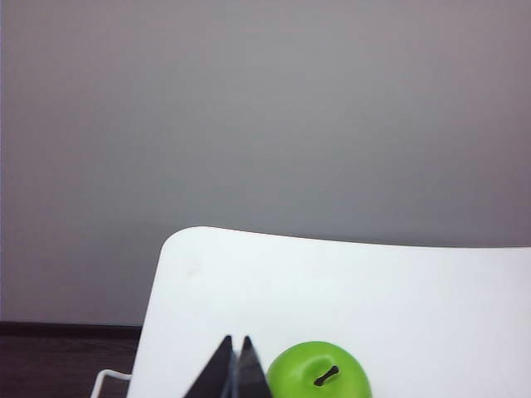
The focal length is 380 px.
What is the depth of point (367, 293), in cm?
43.4
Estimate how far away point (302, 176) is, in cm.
83.3
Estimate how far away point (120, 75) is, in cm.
68.0
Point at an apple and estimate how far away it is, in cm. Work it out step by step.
Location: (319, 374)
Edge pixels: (268, 369), (362, 369)
Size in the image = 362 - 268 = 94 px
Real size ≈ 7.0 cm
Distance = focal length * real size / size in the image = 380 * 7.0 / 94 = 28.3 cm
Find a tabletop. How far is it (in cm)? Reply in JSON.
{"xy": [348, 283], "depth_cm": 44.3}
